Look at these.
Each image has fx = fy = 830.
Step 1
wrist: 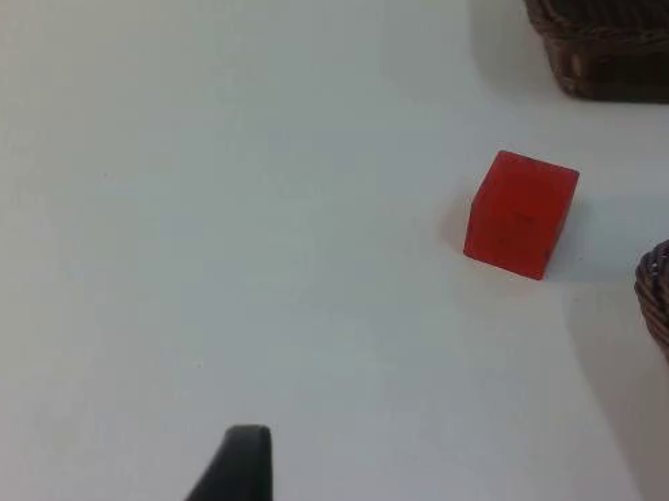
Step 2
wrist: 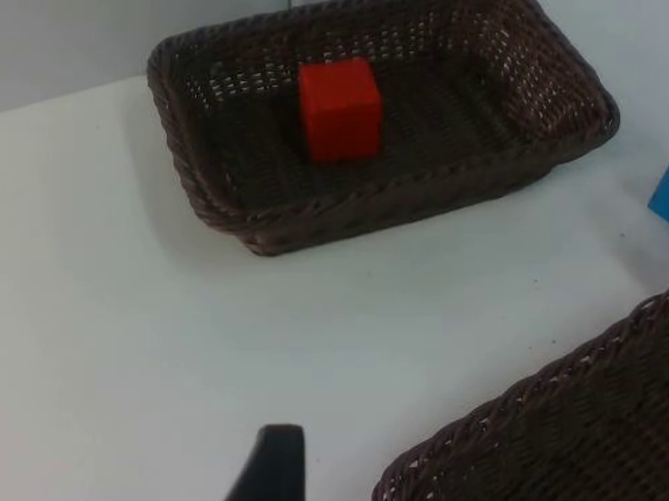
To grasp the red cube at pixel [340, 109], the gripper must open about 0.056 m.
